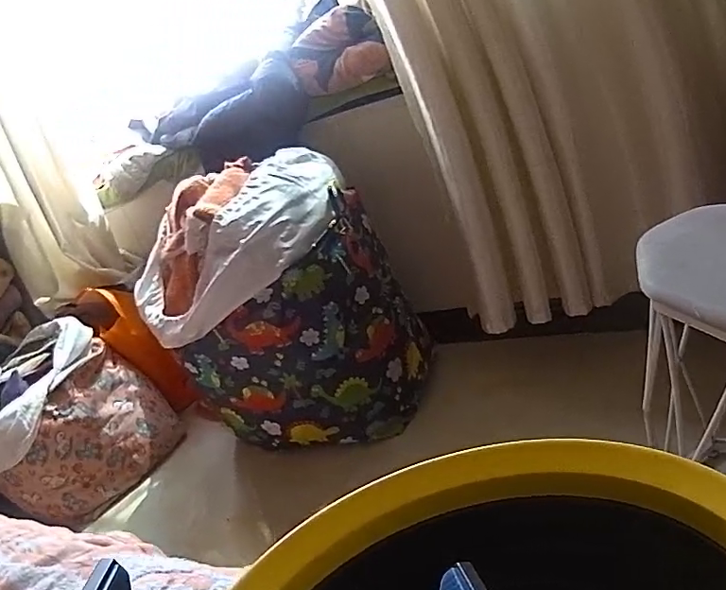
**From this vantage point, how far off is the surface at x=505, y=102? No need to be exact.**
104 centimeters

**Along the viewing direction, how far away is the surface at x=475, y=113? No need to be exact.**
105 centimeters

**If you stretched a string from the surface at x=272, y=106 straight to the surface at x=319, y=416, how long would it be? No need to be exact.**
71 centimeters

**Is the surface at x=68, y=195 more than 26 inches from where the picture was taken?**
yes

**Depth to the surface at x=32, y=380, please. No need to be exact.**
126 centimeters

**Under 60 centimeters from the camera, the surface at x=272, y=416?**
no

